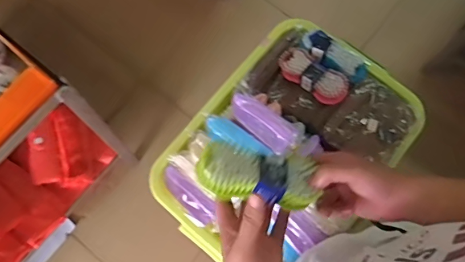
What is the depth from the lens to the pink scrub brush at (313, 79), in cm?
86.2
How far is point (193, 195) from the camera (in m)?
0.80
